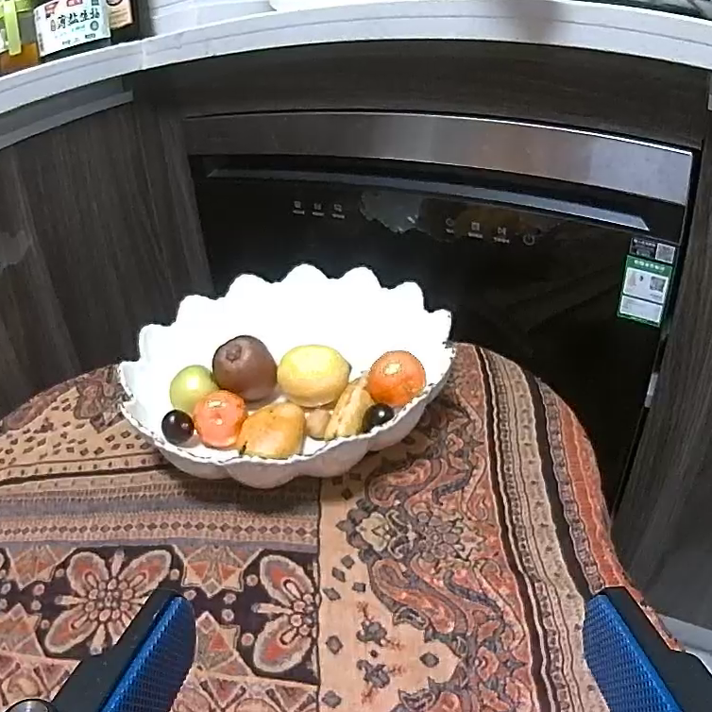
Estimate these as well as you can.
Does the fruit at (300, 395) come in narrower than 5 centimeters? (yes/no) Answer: no
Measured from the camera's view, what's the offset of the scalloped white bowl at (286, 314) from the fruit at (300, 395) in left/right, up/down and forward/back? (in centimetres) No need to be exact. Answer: 3 centimeters to the left; 9 centimeters up; 9 centimeters forward
